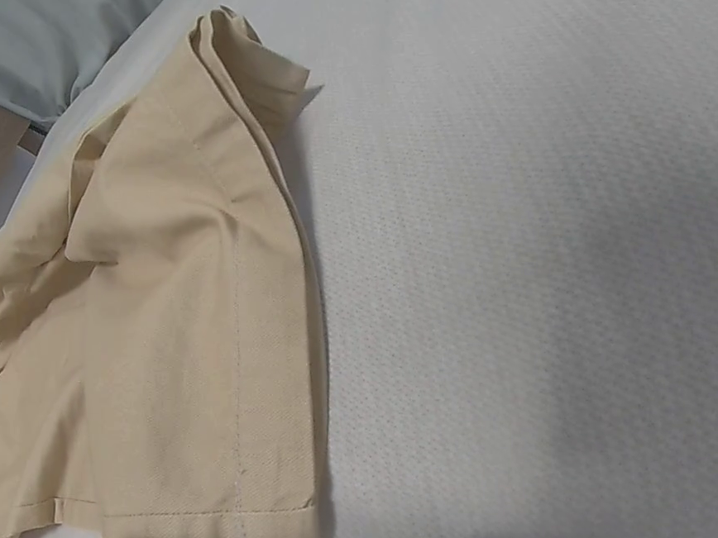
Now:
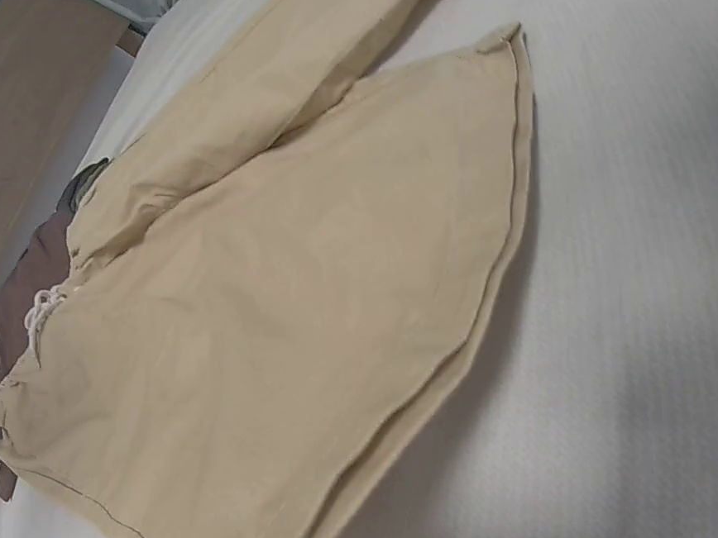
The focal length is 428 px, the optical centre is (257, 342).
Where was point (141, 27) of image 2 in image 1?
[41, 127]
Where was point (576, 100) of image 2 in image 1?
[382, 256]
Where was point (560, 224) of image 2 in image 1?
[355, 435]
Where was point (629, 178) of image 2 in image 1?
[437, 373]
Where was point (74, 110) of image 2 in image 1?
out of view
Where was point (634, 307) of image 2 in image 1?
out of view
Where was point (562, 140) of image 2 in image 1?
[364, 316]
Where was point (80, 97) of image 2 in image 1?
out of view
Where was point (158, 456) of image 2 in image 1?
out of view
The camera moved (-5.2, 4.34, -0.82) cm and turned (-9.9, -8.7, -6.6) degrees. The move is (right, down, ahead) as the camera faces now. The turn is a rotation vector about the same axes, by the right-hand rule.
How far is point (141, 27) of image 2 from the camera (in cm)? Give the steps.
In image 1: (41, 127)
Lens distortion: too large to triangulate
Depth by eye: about 121.6 cm
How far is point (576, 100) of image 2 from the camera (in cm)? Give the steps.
In image 1: (382, 256)
Lens distortion: too large to triangulate
Depth by eye: about 11.0 cm
